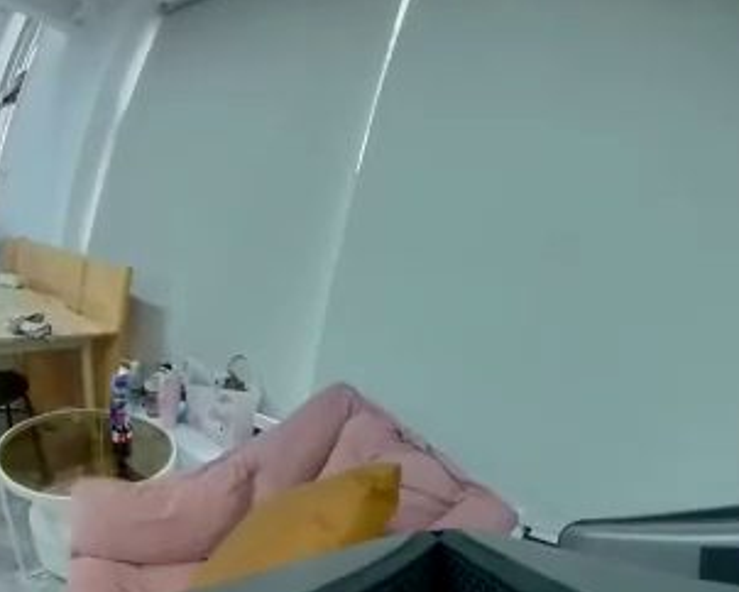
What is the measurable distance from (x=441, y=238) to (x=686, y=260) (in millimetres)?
733

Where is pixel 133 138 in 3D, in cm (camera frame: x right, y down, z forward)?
(-130.6, -89.7, 189.7)

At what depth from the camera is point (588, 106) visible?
0.99 meters

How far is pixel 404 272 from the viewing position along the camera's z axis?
3.850 ft

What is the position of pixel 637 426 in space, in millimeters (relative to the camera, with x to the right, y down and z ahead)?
(763, 357, 842)

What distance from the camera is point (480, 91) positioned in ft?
3.72

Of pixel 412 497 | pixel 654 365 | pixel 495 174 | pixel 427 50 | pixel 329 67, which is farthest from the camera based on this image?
pixel 329 67

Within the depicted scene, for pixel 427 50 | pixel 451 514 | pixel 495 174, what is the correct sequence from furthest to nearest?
1. pixel 427 50
2. pixel 495 174
3. pixel 451 514

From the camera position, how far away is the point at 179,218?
1.66 meters

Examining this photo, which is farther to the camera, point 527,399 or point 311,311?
point 311,311

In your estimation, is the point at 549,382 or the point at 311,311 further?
the point at 311,311

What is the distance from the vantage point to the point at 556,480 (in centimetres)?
92.1

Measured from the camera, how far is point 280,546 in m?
0.36

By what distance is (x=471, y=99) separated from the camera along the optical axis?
3.755 feet

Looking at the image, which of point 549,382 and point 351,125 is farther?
point 351,125

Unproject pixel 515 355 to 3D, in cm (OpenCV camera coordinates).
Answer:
(42.3, 16.9, 101.1)

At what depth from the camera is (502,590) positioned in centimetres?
6.4

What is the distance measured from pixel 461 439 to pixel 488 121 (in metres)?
1.01

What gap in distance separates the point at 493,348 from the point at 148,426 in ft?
4.38

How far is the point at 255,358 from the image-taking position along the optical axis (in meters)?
1.44

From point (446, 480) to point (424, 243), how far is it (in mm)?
763

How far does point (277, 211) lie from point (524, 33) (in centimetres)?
108.0

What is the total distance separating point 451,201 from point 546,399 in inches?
26.45
